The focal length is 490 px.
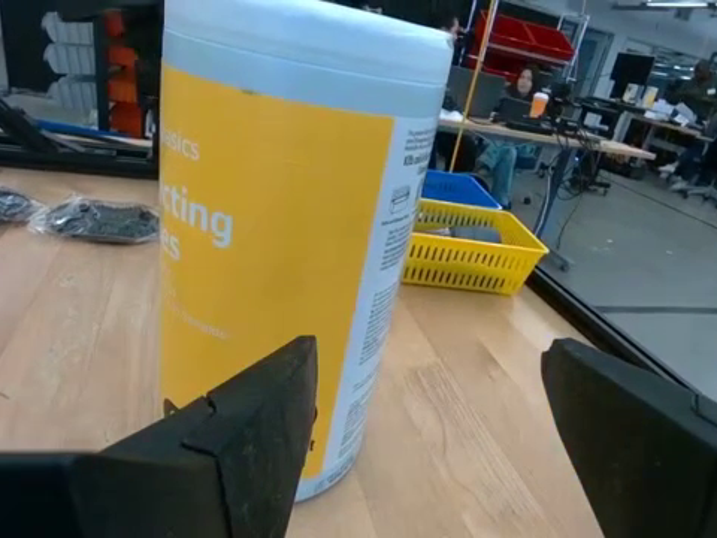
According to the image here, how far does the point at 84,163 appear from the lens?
587 mm

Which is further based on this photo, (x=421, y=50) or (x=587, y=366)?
(x=421, y=50)

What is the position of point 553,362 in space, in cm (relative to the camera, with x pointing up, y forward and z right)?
(-2.0, 10.0, 4.1)

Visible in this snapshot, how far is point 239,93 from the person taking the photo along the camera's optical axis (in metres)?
0.15

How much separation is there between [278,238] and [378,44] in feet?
0.23

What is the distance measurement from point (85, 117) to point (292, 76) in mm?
2752

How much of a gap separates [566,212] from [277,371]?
3.85 metres

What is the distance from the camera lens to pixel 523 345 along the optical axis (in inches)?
16.25

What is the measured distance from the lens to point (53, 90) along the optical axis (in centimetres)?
243.3

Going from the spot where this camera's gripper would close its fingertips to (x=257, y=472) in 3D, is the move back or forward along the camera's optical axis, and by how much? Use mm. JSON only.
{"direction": "back", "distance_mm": 37}

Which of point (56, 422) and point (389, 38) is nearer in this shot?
point (389, 38)

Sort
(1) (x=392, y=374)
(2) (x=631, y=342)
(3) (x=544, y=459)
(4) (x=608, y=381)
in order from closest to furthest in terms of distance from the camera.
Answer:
(4) (x=608, y=381)
(3) (x=544, y=459)
(1) (x=392, y=374)
(2) (x=631, y=342)

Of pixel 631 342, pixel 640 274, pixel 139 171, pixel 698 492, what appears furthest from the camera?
pixel 640 274

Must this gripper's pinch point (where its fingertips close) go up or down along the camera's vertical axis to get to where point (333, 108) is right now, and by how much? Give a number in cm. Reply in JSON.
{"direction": "up", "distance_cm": 7.0}

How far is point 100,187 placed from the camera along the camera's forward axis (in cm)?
56.4

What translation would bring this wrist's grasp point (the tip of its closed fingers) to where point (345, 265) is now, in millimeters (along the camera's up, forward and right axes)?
(21, 73, -20)

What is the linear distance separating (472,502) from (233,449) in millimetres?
232

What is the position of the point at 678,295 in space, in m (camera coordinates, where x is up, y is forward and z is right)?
(-0.155, 2.772, 1.904)

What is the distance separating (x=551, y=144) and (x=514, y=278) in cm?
217.8

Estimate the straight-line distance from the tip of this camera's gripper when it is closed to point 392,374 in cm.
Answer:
24.5

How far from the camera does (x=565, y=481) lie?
279 millimetres

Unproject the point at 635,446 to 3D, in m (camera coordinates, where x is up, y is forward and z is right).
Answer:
(-0.027, 0.072, 0.043)

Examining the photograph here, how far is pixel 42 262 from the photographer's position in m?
0.40

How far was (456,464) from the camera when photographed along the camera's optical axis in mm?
279

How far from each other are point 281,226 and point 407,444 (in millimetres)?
177

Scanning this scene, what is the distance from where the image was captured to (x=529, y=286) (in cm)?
52.2

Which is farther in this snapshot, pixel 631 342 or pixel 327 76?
pixel 631 342
